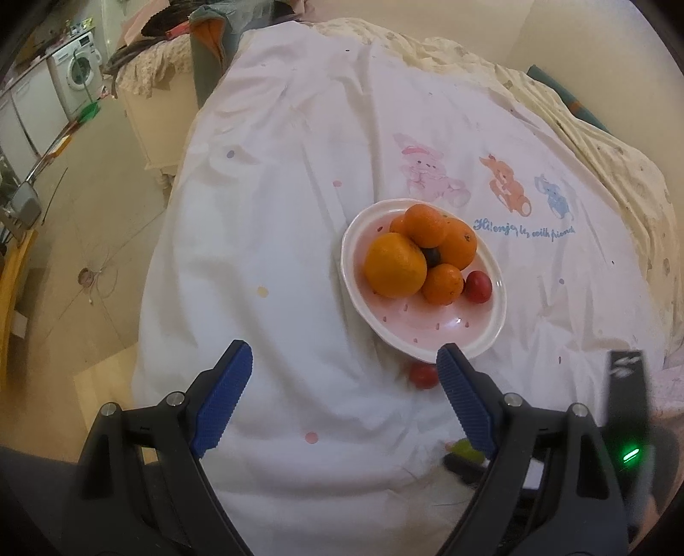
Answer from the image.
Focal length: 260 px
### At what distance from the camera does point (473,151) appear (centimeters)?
Approx. 41 cm.

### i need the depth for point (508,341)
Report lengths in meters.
Approx. 0.26 m.

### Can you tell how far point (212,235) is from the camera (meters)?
Approx. 0.23 m.

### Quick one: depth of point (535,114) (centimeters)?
Approx. 66 cm.

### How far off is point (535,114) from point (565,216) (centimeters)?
Approx. 63 cm.

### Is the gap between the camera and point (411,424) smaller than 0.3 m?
Yes.

